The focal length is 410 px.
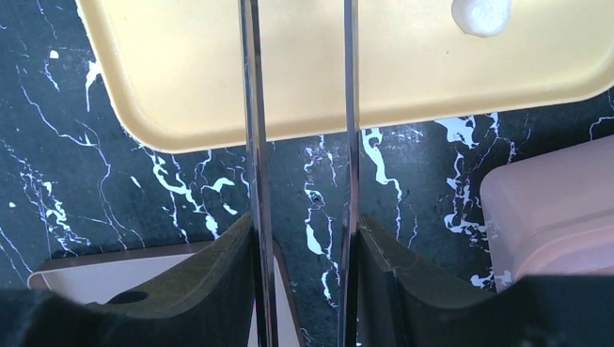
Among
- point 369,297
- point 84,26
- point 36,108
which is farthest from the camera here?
point 36,108

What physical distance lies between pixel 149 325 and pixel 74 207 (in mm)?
300

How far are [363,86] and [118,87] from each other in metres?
0.151

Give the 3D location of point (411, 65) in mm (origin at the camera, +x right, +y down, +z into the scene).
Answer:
(62, -64, 239)

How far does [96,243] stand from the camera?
1.031 feet

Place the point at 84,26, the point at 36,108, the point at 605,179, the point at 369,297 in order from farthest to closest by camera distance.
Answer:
the point at 36,108
the point at 84,26
the point at 605,179
the point at 369,297

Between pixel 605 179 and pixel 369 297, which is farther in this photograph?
pixel 605 179

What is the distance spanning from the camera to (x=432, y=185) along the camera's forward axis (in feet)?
0.898

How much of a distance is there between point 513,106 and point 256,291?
18.9 cm

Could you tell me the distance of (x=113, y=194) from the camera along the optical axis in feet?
0.967

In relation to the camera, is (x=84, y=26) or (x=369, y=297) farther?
(x=84, y=26)

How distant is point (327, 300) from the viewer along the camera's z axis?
0.321 metres

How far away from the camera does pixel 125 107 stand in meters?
0.257

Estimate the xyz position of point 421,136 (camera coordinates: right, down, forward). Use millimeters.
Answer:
(74, -24, 260)

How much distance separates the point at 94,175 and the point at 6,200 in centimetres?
7.8

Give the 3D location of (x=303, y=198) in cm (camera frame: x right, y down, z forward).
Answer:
(-0.3, 1.8, 28.5)

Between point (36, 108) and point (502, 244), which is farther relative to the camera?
point (36, 108)

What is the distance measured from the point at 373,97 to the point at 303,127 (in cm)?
4.8

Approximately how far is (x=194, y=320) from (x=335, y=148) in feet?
0.696

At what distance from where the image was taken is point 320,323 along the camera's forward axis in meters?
0.331

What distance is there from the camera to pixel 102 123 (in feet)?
0.893

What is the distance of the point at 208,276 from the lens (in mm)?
88

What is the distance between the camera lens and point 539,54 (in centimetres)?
23.1
